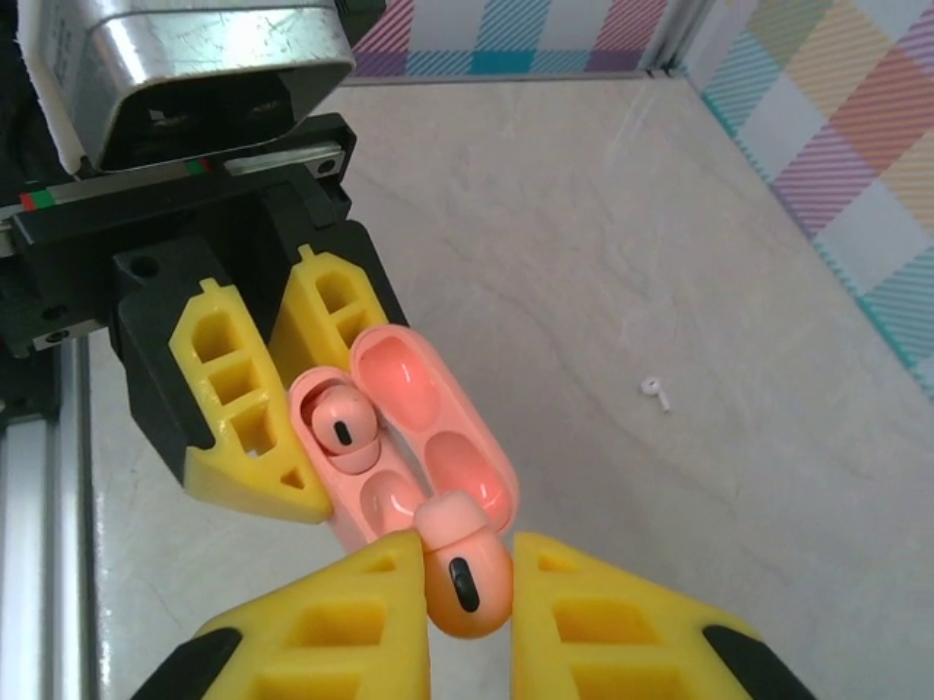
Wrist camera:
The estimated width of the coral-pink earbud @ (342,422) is 0.6 in.
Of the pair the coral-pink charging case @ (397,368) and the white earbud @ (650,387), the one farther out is the white earbud.
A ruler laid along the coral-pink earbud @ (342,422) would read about 0.8 in.
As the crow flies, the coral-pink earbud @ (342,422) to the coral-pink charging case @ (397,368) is 0.8 in.
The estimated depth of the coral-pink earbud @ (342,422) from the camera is 5.3 in.
